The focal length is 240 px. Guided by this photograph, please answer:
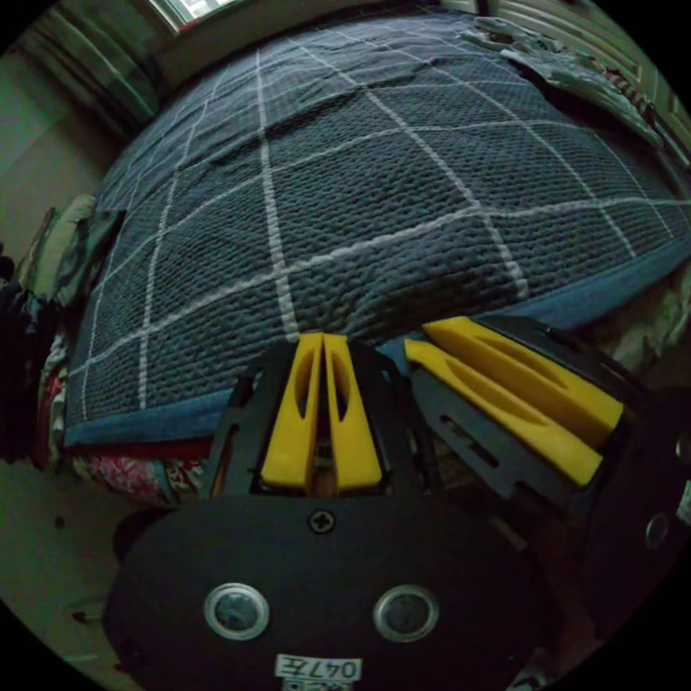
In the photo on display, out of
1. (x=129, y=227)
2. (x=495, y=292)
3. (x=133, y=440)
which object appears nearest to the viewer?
(x=495, y=292)

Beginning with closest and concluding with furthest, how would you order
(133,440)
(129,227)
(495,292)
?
(495,292) → (133,440) → (129,227)

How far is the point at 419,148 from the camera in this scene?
236mm

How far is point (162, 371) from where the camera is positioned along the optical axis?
0.229m

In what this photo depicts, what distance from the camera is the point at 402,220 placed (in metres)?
0.215

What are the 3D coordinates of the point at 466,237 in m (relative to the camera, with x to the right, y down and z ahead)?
(0.109, -0.094, 0.185)

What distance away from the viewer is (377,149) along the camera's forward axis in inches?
9.78

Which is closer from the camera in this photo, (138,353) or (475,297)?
(475,297)

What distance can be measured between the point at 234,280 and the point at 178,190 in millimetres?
319

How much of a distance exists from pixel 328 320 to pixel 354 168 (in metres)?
0.203

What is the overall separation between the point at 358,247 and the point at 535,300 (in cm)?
16.3

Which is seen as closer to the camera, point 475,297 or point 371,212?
point 475,297

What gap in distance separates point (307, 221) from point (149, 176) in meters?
0.614

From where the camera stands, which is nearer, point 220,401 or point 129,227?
point 220,401

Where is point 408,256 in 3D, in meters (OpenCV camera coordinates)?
(0.054, -0.074, 0.192)

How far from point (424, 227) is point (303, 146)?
0.239 meters

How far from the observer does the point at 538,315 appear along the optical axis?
0.483ft

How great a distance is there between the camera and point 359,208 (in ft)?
0.751

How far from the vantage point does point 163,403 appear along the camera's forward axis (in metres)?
0.218

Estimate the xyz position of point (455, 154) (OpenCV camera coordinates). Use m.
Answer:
(0.144, -0.235, 0.225)

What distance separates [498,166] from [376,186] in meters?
0.162

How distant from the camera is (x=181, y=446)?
207mm

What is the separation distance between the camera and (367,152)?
250mm
